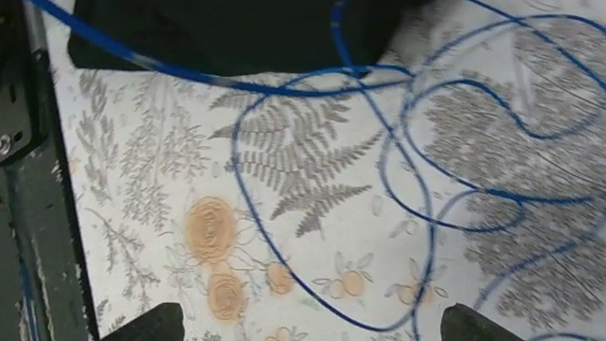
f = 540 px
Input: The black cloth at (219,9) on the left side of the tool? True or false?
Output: True
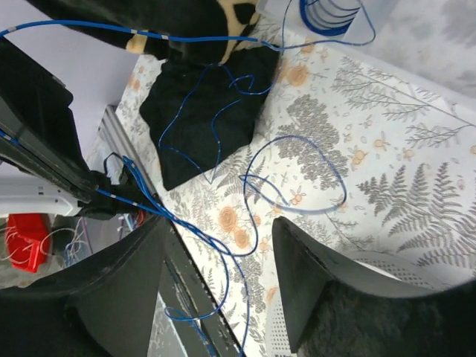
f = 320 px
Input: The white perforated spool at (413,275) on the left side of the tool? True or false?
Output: False
